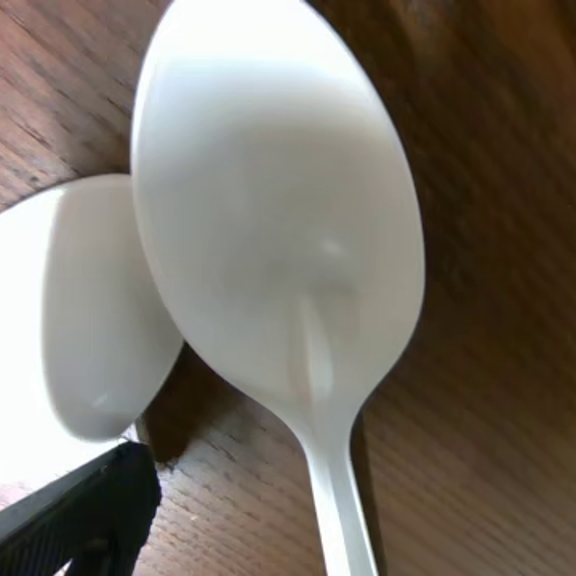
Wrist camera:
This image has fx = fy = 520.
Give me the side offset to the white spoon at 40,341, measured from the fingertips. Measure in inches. left: 2.1 inches
